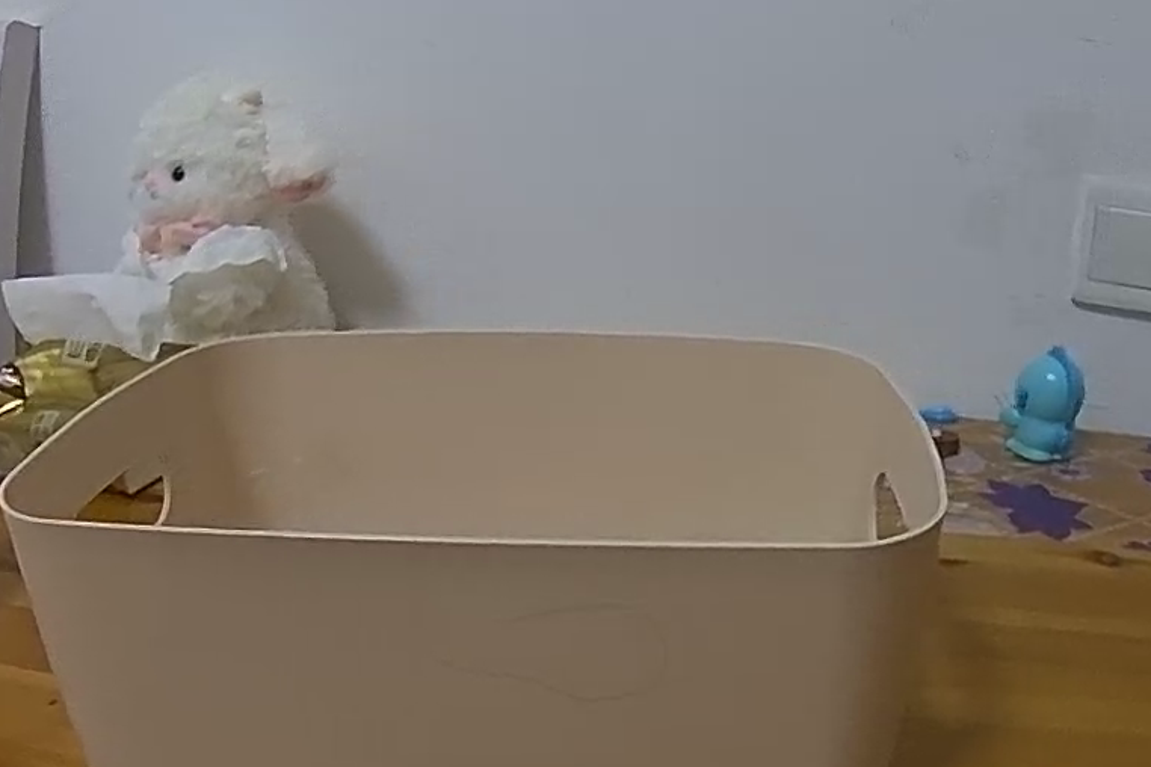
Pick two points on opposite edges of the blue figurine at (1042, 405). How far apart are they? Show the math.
Real size ≈ 7.6 cm
Endpoints: (1028, 459), (1059, 345)
Apparent size = sqrt((1059 - 1028)^2 + (459 - 345)^2) = 118 px
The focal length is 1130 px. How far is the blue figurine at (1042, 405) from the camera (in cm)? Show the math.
Distance = focal length * real size / apparent size = 1130 * 7.6 / 118 = 72.8 cm
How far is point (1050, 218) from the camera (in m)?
0.723
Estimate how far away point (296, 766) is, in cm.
32.2
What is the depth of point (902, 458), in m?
0.404
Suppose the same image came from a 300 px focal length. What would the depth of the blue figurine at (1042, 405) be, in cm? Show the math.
Distance = focal length * real size / apparent size = 300 * 7.6 / 118 = 19.3 cm
